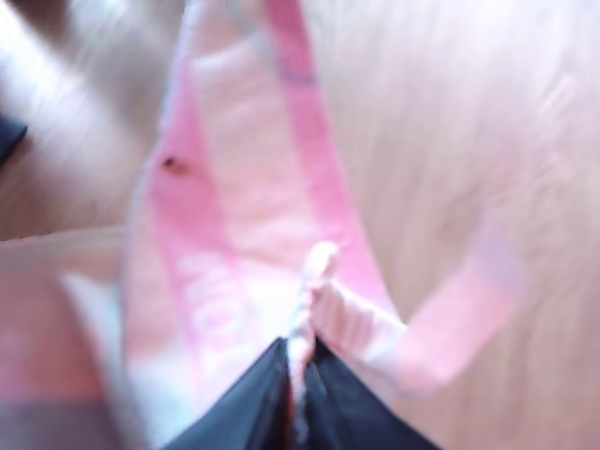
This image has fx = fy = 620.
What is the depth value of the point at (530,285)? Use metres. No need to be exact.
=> 0.38 m
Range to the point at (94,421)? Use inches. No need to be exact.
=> 12 in
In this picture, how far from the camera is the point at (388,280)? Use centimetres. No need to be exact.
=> 38 cm
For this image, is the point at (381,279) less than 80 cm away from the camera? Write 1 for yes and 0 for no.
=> 1
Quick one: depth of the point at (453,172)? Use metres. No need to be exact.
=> 0.43 m
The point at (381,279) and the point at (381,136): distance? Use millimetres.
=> 115 mm
